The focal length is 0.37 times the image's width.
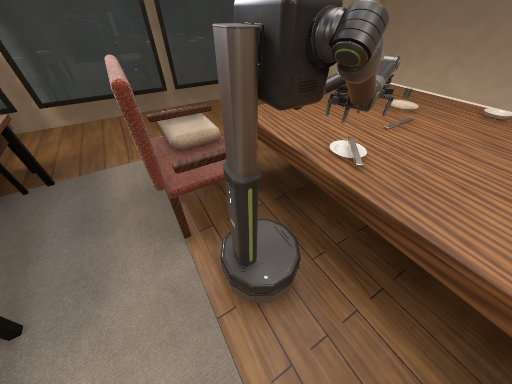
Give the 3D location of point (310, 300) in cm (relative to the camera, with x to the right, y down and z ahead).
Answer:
(35.4, 70.6, 132.2)

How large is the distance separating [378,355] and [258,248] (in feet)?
2.838

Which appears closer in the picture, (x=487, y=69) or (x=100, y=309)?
(x=100, y=309)

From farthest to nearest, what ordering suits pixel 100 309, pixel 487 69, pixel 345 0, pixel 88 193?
pixel 345 0 > pixel 487 69 > pixel 88 193 > pixel 100 309

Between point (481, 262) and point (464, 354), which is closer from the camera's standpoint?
point (481, 262)

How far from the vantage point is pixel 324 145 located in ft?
4.361

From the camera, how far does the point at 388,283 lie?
1.406m

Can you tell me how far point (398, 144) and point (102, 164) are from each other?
3.034 m

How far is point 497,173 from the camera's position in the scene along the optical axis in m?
1.106

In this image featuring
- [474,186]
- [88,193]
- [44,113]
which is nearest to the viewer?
[474,186]

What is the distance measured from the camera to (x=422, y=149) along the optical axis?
129.6 centimetres

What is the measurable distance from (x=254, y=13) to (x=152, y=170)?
0.961 meters

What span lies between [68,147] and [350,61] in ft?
11.901

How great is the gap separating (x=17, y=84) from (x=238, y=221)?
4042 mm

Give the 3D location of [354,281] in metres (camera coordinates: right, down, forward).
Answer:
(0.686, 0.624, 1.416)

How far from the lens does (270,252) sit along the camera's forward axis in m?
1.290

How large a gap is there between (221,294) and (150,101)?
3.744m

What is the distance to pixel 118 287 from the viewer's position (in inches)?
53.68

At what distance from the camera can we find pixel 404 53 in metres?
4.954

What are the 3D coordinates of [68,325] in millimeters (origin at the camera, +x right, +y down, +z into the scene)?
(-1105, 787, 1198)

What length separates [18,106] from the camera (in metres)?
2.920

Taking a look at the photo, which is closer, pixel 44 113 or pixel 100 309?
pixel 100 309

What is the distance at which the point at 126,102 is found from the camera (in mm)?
946
